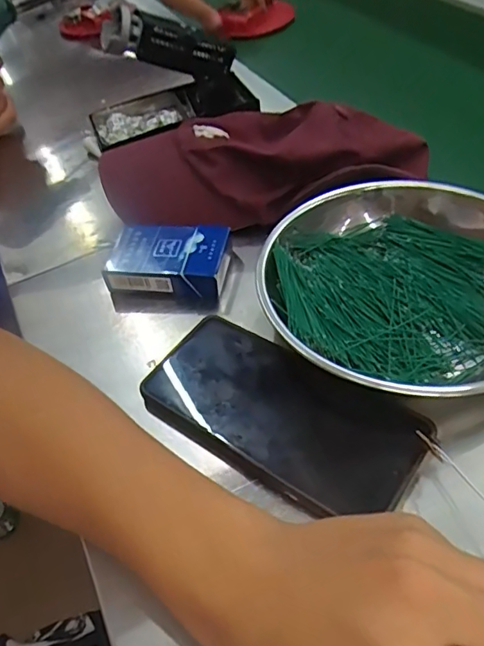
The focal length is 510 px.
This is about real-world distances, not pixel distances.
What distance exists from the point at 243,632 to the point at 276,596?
2.4 cm

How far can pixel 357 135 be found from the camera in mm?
432

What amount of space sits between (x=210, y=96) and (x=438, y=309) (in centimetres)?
33.5

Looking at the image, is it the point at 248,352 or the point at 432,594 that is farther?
the point at 248,352

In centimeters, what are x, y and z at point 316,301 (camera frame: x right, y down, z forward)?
(4.8, -1.4, 34.0)

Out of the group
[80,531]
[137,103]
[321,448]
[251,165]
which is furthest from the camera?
[137,103]

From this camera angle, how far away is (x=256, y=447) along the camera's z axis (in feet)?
0.935

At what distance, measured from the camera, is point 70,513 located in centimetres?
25.0

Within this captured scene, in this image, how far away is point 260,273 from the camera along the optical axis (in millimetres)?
344

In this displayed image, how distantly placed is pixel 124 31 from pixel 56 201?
11.04 inches

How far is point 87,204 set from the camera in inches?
27.49

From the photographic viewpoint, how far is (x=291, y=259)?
372 millimetres

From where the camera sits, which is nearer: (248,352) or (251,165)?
(248,352)

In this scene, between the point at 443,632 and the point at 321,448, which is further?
the point at 321,448

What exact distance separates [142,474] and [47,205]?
524 millimetres

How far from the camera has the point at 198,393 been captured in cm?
31.5

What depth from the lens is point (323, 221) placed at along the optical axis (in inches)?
15.42

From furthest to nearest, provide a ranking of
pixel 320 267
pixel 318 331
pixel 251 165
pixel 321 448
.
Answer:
pixel 251 165 > pixel 320 267 > pixel 318 331 > pixel 321 448

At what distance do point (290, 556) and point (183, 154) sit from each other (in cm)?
32.8

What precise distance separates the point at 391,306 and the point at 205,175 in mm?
194

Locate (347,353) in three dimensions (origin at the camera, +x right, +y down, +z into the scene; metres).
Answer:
(0.065, 0.019, 0.319)

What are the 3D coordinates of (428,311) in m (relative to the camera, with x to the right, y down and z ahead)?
(0.121, -0.007, 0.341)

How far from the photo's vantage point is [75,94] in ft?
2.480
